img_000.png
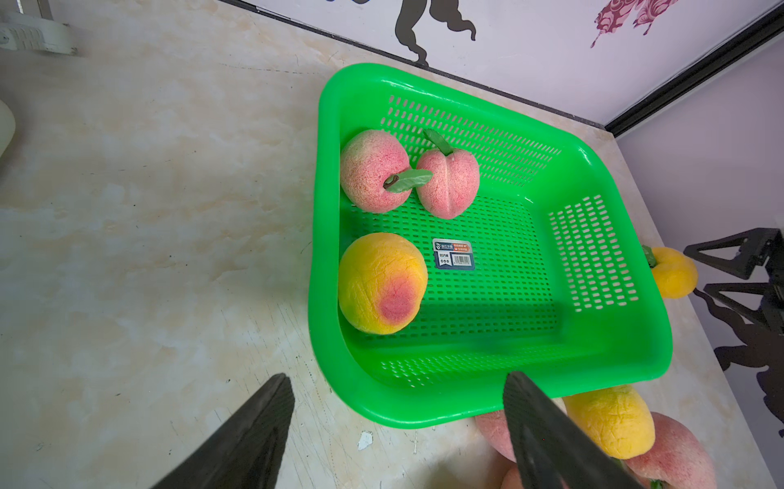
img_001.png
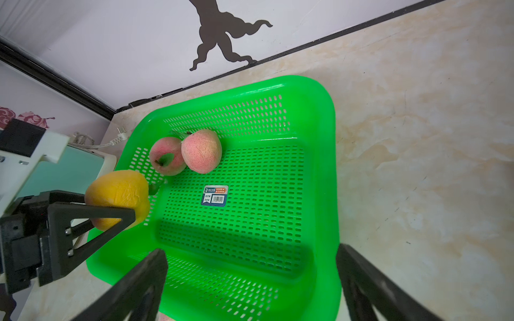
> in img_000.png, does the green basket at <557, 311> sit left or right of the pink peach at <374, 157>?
right
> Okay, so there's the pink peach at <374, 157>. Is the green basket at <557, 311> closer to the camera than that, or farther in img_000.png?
farther
